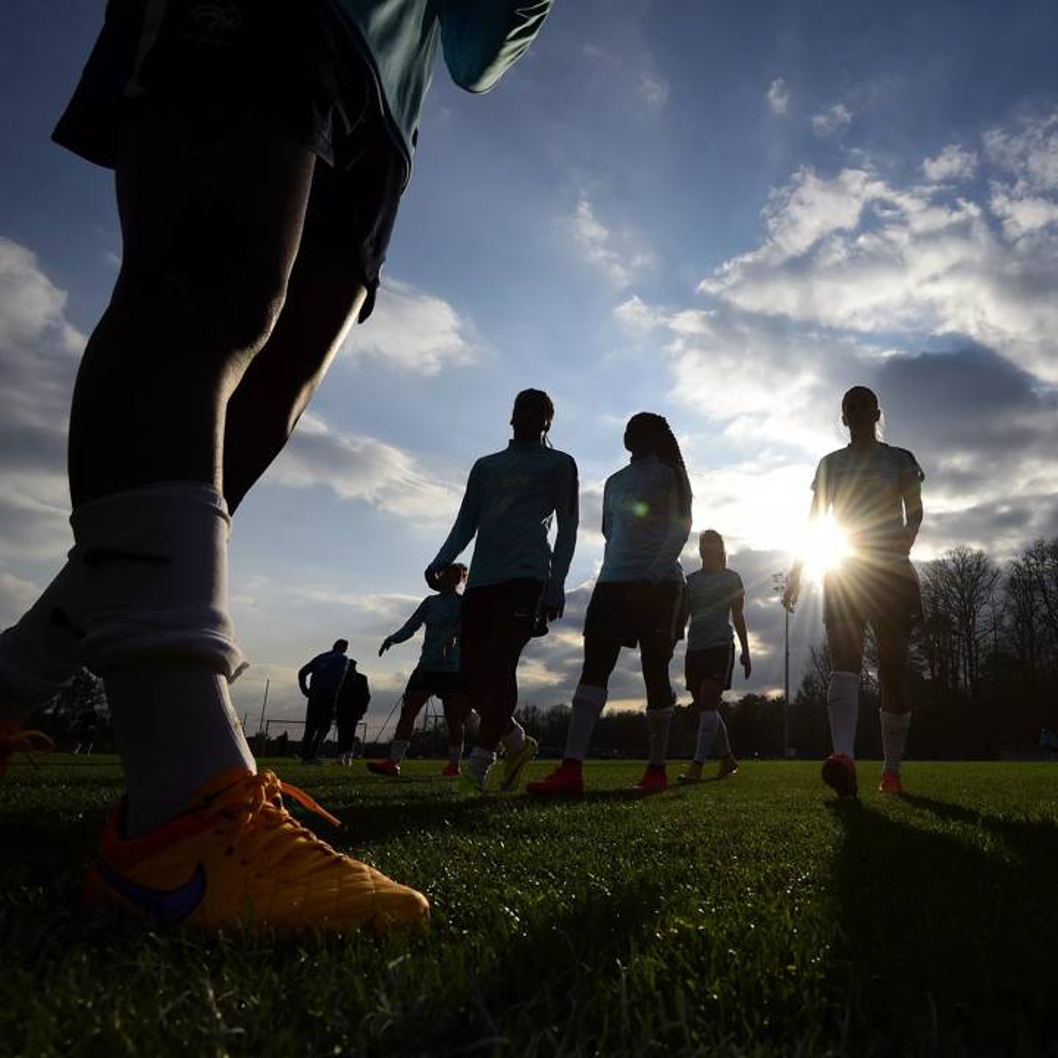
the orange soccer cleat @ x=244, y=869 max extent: 10.0 in
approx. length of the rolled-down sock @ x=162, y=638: 10.3 in
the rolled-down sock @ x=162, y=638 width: 4.8 in
